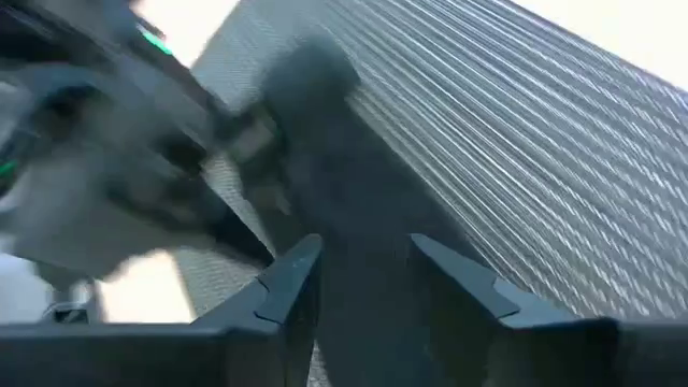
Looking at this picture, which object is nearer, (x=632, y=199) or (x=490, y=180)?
(x=632, y=199)

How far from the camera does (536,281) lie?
0.609ft

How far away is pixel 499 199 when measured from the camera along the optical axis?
0.204 m

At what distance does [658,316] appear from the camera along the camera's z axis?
158mm

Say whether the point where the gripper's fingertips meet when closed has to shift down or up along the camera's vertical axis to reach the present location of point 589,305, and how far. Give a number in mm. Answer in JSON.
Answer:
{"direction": "down", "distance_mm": 37}

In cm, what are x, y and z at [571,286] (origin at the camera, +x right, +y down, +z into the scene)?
(11.7, 4.7, 17.7)

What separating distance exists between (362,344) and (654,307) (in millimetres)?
154

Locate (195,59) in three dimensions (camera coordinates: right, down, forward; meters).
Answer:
(-0.172, -0.157, 0.406)

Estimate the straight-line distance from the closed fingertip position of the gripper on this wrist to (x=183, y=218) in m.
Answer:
0.109

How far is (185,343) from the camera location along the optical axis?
0.034 meters

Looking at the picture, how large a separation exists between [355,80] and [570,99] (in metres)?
0.148

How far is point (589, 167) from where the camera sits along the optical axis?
0.184 metres

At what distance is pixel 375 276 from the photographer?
233 mm

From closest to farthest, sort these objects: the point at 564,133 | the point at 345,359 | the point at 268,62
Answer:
the point at 564,133
the point at 345,359
the point at 268,62

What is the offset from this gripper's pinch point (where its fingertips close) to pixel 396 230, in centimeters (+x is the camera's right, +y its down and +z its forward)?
(2.5, 0.6, 12.4)

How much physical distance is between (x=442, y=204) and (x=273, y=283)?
16.7 centimetres

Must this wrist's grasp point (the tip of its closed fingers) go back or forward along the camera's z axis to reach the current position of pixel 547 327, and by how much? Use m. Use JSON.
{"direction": "back", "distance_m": 0.057}

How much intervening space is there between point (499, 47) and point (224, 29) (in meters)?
0.299

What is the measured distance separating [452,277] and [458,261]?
1.0 cm

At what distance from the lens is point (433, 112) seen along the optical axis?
0.236 m

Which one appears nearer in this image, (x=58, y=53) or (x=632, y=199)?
(x=58, y=53)

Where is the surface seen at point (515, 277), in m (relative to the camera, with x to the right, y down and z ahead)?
(0.095, 0.046, 0.191)

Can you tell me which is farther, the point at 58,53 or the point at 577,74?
the point at 577,74

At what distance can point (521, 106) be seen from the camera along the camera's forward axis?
0.681 ft

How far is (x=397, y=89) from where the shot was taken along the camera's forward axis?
255 mm

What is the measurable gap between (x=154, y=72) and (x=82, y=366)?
14.0 cm

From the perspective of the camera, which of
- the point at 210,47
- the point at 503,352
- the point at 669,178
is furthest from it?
the point at 210,47
